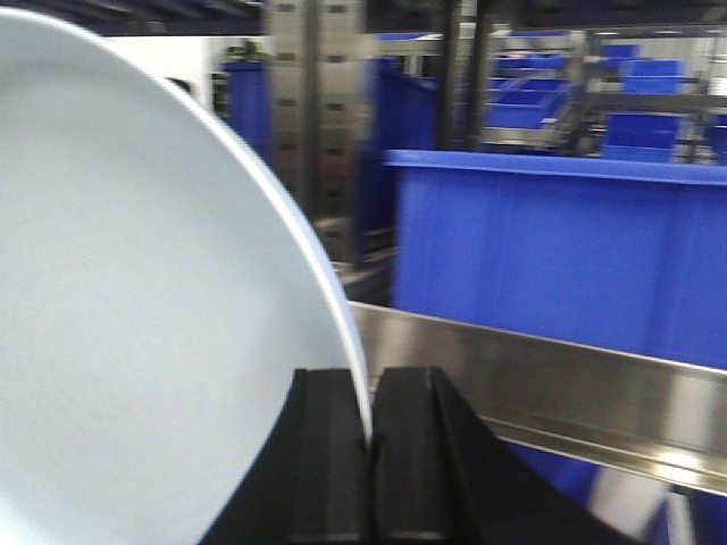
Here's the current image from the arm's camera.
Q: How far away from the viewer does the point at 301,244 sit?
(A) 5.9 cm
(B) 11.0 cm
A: B
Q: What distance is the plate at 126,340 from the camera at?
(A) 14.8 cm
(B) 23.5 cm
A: A
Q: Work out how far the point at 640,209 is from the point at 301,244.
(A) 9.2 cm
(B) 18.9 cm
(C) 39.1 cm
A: C
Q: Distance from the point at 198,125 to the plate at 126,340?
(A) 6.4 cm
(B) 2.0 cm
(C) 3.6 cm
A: A
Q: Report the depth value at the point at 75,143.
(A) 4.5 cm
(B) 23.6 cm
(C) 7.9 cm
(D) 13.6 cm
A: D
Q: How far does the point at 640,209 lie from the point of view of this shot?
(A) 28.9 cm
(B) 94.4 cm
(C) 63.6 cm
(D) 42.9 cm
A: D
